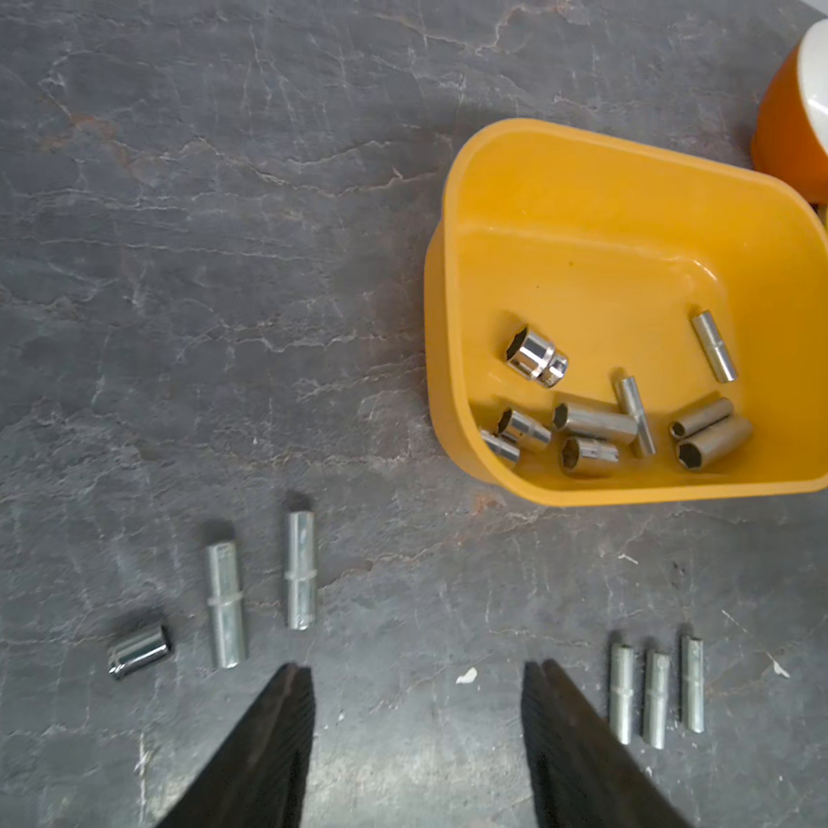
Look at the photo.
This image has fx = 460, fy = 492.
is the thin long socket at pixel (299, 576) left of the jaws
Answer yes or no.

Yes.

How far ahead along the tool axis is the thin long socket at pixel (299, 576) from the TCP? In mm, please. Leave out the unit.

92

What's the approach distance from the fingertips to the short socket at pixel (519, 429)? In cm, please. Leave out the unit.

15.3

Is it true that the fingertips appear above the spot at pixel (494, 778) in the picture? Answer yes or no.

Yes.

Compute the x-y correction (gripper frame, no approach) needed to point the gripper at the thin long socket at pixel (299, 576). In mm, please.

left 52, down 64

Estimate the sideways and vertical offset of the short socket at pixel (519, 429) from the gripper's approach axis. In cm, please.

right 5.5, down 2.7

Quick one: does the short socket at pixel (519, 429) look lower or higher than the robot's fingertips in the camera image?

Higher.

